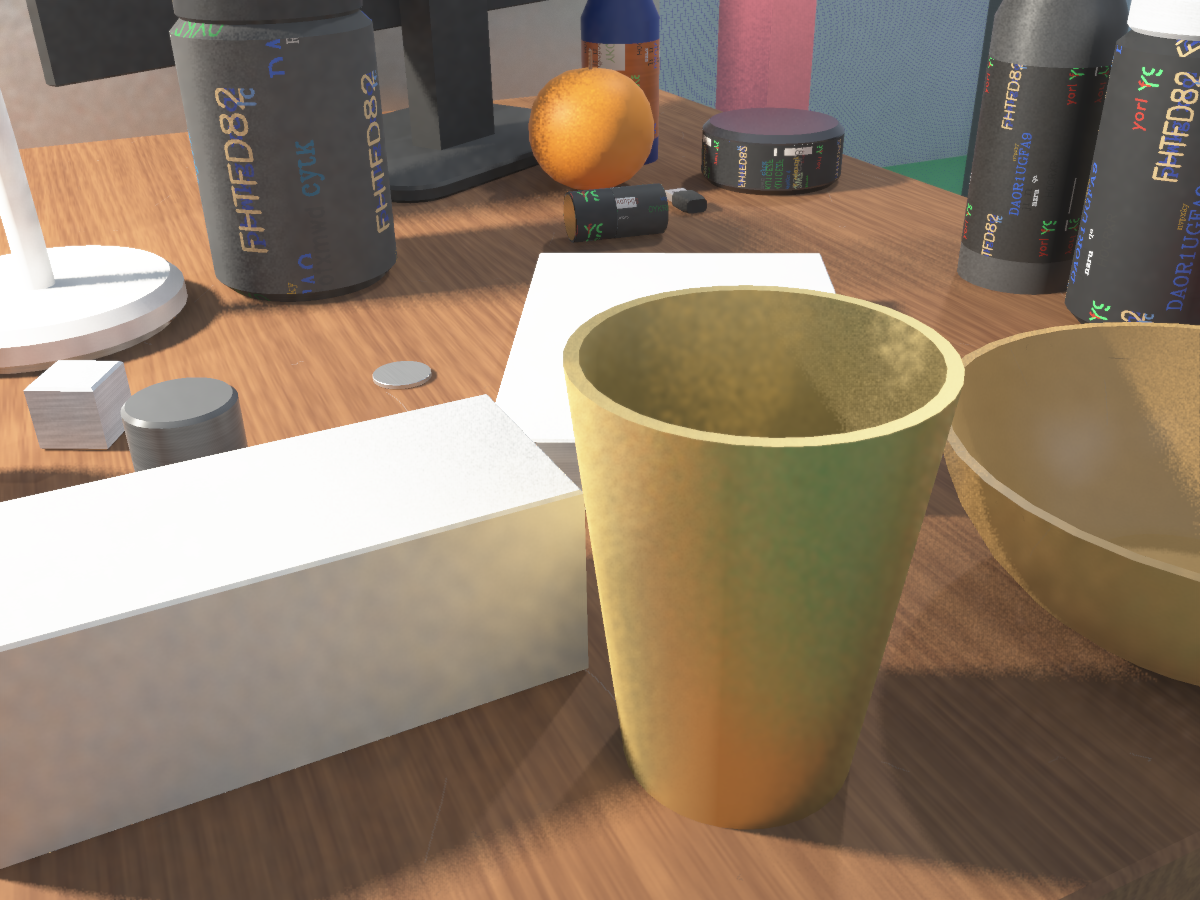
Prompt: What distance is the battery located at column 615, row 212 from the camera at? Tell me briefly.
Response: It's 56.1 centimetres away.

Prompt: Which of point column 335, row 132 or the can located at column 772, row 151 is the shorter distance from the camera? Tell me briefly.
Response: It looks like point column 335, row 132 is nearer.

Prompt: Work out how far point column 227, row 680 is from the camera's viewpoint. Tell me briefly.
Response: Looks like 22.7 centimetres.

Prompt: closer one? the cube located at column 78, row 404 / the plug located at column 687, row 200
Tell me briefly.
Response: The cube is nearer the lens.

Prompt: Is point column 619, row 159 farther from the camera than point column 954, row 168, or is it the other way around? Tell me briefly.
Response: Farther: point column 954, row 168

